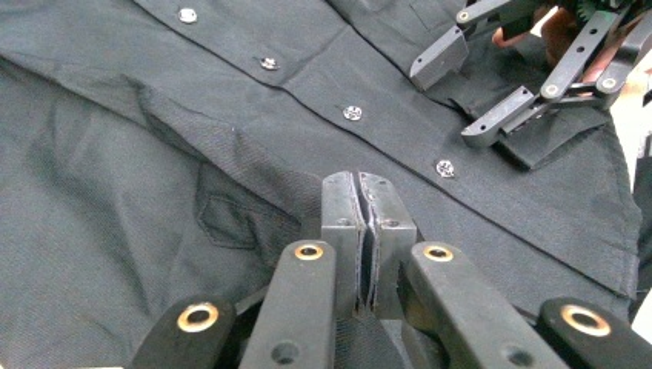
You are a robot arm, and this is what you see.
The spot at (459, 279) and the spot at (160, 254) differ in depth, and the closer of them is the spot at (459, 279).
Behind the spot at (243, 212), at a greater camera distance, sits the spot at (571, 205), by 0.028 m.
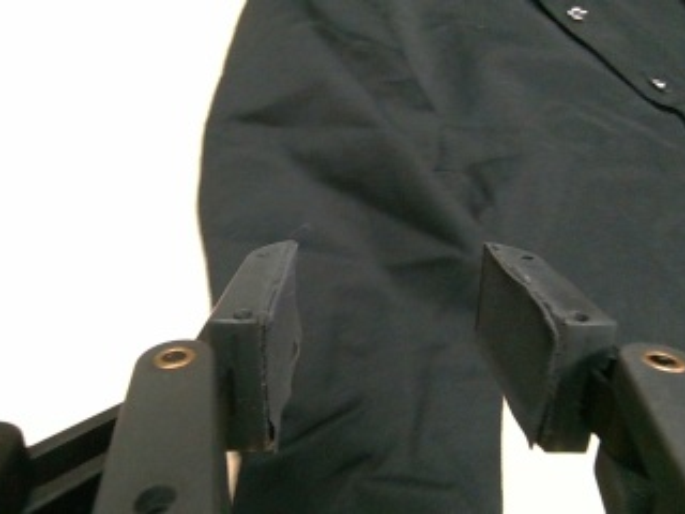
The spot at (371, 425) and the spot at (84, 433) differ in depth, and the closer of them is the spot at (84, 433).
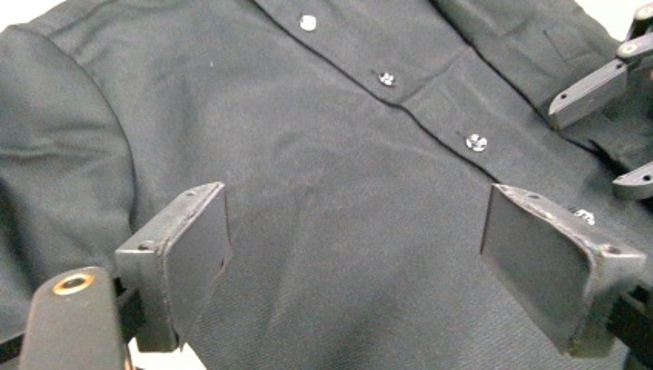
The spot at (587, 273) and the spot at (42, 137) differ in depth, and the closer of them is the spot at (587, 273).
